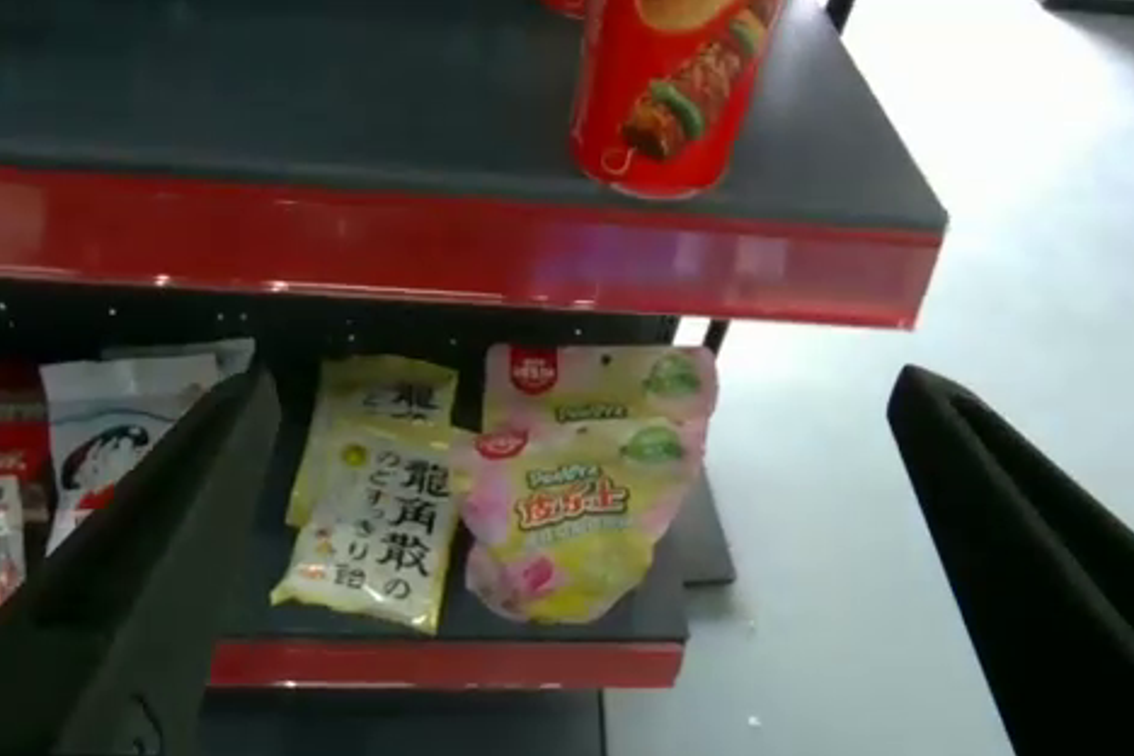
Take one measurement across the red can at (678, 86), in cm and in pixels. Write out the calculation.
Actual size ≈ 6.0 cm
Endpoints: (581, 73), (749, 96)
Size in the image = sqrt((749 - 581)^2 + (96 - 73)^2) = 170 px
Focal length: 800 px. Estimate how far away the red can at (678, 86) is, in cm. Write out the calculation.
Distance = focal length * actual size / size in the image = 800 * 6.0 / 170 = 28.2 cm
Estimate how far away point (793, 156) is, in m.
0.340
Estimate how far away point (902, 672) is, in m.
1.272
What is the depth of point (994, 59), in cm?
233.9
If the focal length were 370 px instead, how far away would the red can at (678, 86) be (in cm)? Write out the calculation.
Distance = focal length * actual size / size in the image = 370 * 6.0 / 170 = 13.1 cm
